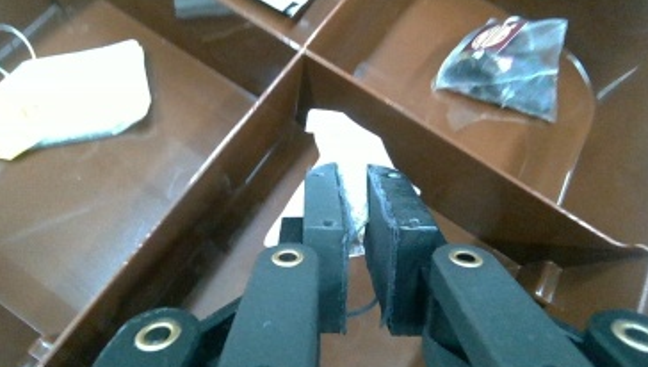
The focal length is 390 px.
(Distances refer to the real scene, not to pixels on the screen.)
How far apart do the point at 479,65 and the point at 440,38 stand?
3.5 cm

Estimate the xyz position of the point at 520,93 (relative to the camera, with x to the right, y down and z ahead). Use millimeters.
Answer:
(91, -42, 178)

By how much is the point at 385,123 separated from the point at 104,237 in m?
0.114

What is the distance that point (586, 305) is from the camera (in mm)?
125

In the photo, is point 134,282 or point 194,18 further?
point 194,18

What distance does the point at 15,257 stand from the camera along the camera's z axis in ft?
0.461

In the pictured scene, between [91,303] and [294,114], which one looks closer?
[91,303]

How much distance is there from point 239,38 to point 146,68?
5.6cm

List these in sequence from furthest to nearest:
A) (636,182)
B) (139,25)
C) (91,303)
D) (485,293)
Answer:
1. (139,25)
2. (636,182)
3. (91,303)
4. (485,293)

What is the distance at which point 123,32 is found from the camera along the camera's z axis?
174 mm

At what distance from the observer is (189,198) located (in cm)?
11.2

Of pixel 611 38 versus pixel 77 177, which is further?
pixel 611 38

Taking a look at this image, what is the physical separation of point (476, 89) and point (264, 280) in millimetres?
154

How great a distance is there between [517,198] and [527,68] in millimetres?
74

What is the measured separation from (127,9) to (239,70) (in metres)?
0.063

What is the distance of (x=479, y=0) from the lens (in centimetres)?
20.8

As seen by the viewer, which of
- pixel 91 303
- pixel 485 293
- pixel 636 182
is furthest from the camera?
pixel 636 182

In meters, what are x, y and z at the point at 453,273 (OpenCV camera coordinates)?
(0.022, 0.015, 0.066)

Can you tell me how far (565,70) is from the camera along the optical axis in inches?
7.87

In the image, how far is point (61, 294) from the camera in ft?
0.457

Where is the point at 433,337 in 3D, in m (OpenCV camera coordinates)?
(0.021, 0.030, 0.075)

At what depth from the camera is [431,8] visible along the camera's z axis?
7.97 inches

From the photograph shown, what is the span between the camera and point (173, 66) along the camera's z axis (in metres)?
0.172
